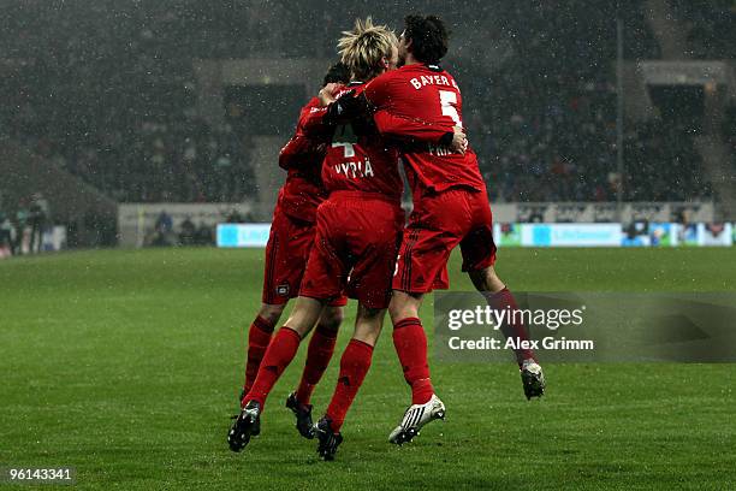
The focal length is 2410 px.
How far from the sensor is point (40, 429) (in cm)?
1341

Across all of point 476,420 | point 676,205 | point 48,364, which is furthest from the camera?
point 676,205

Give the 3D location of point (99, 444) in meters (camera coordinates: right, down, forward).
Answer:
(-1.38, 1.03, 12.39)

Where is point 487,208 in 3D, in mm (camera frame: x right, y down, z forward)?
(593, -182, 11914)

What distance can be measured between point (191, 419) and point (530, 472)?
3800mm

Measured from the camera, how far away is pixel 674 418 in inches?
552

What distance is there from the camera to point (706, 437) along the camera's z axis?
12.6m

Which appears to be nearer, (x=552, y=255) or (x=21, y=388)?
(x=21, y=388)

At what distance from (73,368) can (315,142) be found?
728 cm

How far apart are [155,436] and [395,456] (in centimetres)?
173

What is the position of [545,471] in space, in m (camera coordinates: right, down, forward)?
(0.80, 1.02, 10.91)

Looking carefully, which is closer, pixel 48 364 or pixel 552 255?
pixel 48 364

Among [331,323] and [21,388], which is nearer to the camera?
[331,323]

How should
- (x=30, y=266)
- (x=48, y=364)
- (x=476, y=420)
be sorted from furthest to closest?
(x=30, y=266) → (x=48, y=364) → (x=476, y=420)

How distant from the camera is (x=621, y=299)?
33.1 m

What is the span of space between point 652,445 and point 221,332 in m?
13.5

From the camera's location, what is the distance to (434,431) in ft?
43.7

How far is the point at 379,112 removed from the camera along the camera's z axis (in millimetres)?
11523

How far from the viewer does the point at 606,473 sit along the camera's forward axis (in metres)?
10.7

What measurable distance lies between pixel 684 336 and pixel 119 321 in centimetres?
771

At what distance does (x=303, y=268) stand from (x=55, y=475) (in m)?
3.47

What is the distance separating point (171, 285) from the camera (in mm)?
40375

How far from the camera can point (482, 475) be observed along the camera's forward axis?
1073cm
